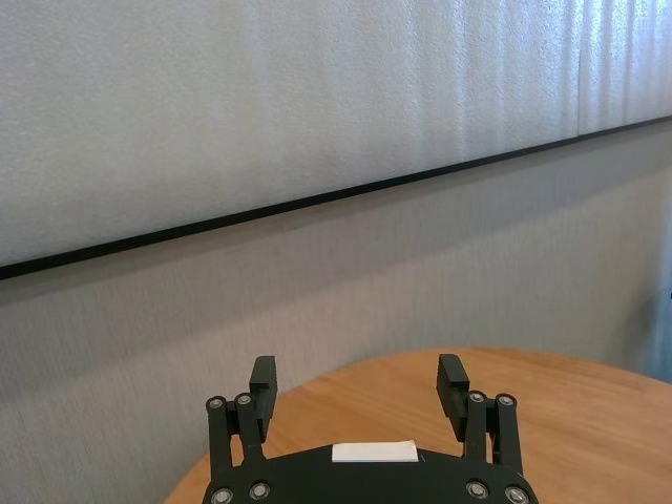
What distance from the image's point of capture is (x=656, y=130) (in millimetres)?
949

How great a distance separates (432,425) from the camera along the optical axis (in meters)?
0.446

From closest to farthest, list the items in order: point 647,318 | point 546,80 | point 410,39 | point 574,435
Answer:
point 574,435, point 410,39, point 546,80, point 647,318

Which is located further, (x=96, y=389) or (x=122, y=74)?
(x=96, y=389)

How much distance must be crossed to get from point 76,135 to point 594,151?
0.896 meters

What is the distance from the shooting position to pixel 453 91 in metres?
0.576

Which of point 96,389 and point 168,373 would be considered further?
point 168,373

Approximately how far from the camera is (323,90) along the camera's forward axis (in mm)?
476

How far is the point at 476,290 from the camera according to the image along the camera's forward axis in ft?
2.350

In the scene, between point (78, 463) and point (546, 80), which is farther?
point (546, 80)

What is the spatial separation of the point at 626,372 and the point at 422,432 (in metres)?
0.257

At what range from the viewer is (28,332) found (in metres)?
0.383

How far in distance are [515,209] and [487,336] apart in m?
0.236

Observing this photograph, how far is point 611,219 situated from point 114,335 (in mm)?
1004

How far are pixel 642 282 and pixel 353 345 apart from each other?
3.013 ft

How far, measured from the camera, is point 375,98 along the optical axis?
513 millimetres

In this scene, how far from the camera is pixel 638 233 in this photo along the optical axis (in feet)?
3.311

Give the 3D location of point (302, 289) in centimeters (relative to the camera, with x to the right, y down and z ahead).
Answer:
(-3.6, 4.3, 53.4)

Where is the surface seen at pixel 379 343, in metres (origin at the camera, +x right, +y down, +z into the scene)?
(0.073, 0.132, 0.620)

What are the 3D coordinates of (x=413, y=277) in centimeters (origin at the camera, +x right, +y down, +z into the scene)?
(12.6, 3.3, 63.1)

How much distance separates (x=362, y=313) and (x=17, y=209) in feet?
1.363

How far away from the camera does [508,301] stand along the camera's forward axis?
30.45 inches

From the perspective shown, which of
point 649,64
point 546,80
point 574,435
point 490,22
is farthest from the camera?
point 649,64
